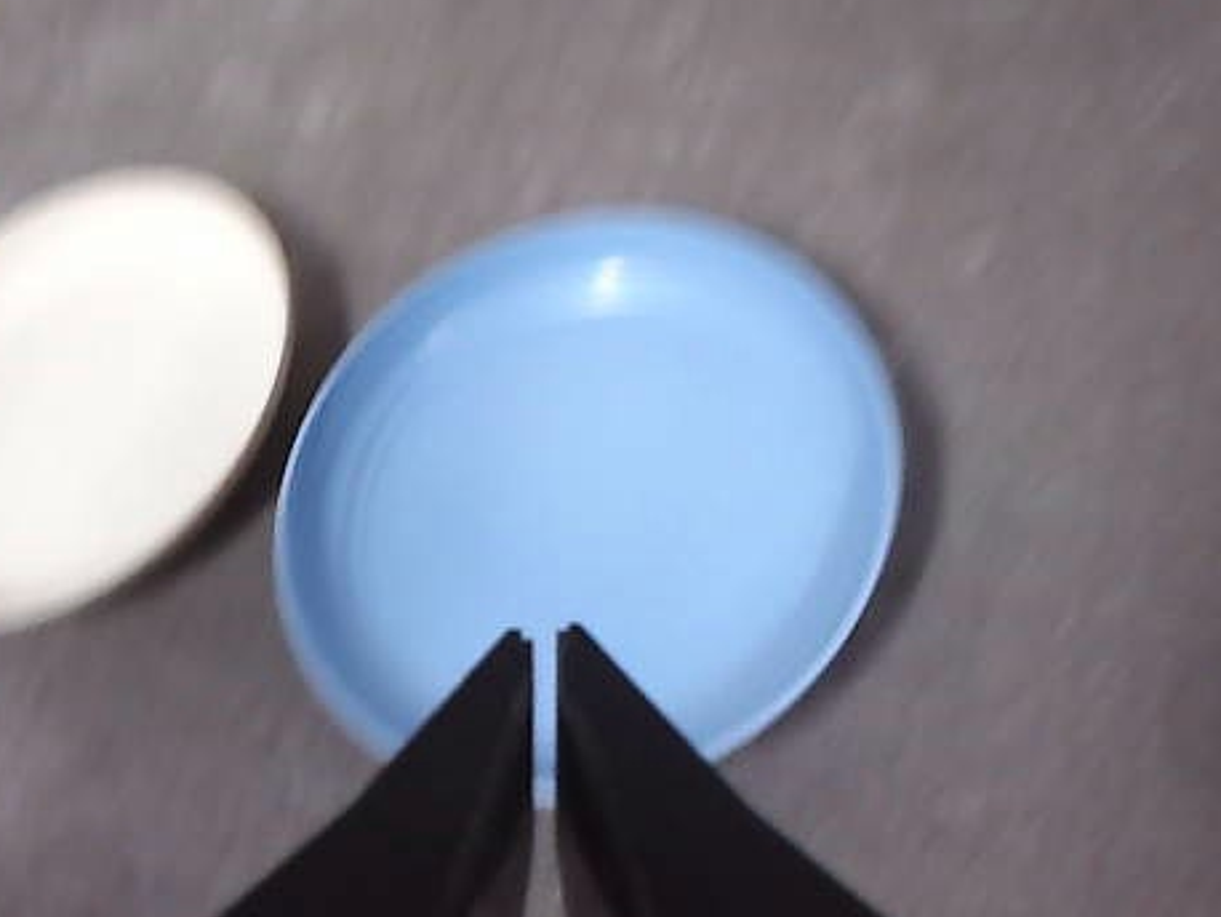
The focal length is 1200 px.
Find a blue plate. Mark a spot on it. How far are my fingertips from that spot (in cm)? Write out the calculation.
Where the fingertips would meet: pixel (547, 668), depth ≈ 12.3 cm
Blue plate: pixel (619, 425), depth ≈ 40.2 cm
Ahead = object depth - fingertip depth = 40.2 - 12.3 = 27.9 cm
Right of the fingertips ≈ 2.6 cm
Down from the fingertips ≈ -1.4 cm
Distance = √(ahead² + right² + down²) = √(27.9² + 2.6² + (-1.4)²) = 28.1 cm
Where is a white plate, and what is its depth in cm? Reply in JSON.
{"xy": [65, 398], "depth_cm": 48.5}
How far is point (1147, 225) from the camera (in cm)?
38.4
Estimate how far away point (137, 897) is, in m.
0.376
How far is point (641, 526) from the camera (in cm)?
38.1
